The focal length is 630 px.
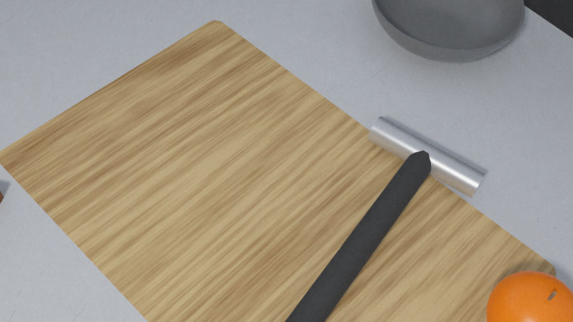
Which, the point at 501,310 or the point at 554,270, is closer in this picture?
the point at 501,310

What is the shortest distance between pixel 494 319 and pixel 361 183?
0.561ft

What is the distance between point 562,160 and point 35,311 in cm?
49.4

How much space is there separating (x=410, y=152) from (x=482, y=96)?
131 millimetres

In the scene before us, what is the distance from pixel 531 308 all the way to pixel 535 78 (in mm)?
309

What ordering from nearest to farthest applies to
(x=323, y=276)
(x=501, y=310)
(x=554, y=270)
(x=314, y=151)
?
(x=501, y=310), (x=323, y=276), (x=554, y=270), (x=314, y=151)

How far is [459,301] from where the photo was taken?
519mm

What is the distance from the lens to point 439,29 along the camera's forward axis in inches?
27.84

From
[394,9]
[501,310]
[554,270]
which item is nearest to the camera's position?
[501,310]

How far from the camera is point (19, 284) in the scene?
1.672 ft

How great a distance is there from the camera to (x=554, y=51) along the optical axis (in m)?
0.701

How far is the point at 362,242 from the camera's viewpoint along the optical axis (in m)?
0.518

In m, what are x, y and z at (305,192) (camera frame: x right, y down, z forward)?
(0.017, 0.029, 0.575)

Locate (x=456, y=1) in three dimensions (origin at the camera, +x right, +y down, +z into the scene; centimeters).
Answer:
(19.6, -18.4, 72.7)

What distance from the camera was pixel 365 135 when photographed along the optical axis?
2.025ft

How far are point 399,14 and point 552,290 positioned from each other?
0.371 m

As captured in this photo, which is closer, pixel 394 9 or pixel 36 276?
pixel 36 276

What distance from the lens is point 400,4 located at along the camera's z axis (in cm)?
71.9

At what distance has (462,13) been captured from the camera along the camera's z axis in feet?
2.371

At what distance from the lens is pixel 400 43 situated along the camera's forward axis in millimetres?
651

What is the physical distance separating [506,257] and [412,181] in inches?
4.05

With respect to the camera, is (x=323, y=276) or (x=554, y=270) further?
(x=554, y=270)

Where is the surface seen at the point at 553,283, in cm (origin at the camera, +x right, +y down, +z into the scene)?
(19.7, 9.1, 46.6)
